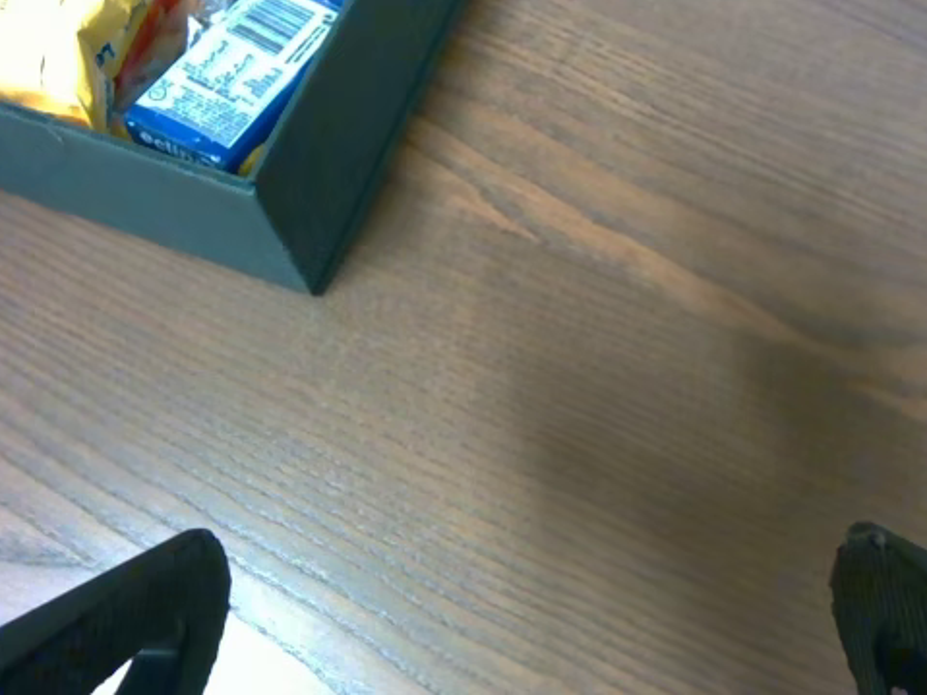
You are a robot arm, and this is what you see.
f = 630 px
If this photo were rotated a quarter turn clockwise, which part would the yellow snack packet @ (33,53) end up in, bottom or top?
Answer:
Top.
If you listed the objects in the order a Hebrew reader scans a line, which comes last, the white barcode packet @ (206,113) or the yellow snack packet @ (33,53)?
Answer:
The yellow snack packet.
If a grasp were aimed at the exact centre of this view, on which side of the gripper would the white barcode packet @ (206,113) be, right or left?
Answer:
Left.
